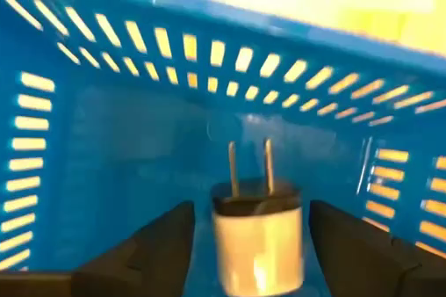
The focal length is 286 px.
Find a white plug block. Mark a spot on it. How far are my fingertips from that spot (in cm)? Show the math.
Where the fingertips would meet: at (254, 210), depth ≈ 11.0 cm
White plug block: at (257, 239), depth ≈ 8.7 cm
Forward = object depth − fingertip depth = 8.7 − 11.0 = -2.3 cm
Right of the fingertips ≈ -0.1 cm
Down from the fingertips ≈ 0.5 cm
Straight-line distance = √(forward² + right² + down²) = √((-2.3)² + (-0.1)² + 0.5²) = 2.4 cm
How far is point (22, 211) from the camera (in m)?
0.10
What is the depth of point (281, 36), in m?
0.06
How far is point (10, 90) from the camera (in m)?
0.08
